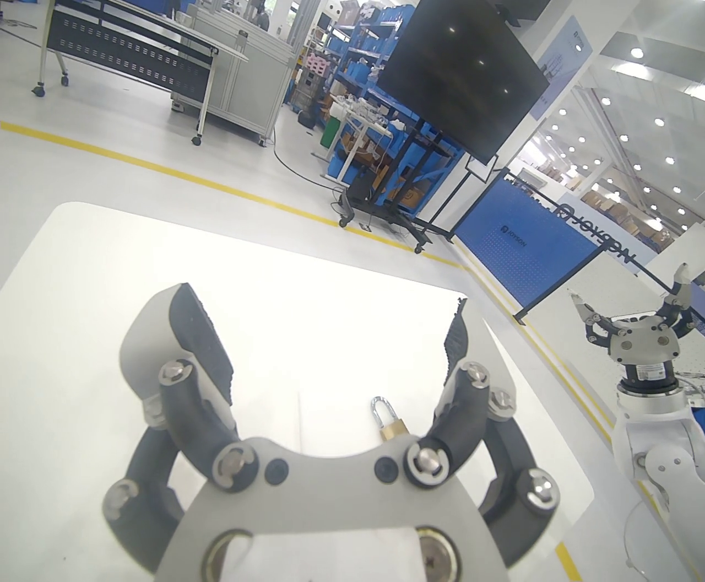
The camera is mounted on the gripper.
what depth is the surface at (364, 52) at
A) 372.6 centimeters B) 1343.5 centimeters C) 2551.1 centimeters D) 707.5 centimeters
A
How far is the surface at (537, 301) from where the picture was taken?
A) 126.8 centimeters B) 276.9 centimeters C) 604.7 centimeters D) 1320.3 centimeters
B
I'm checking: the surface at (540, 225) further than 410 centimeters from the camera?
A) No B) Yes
A
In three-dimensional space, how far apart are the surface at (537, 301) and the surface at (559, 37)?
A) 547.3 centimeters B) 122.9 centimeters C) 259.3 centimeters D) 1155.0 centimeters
C
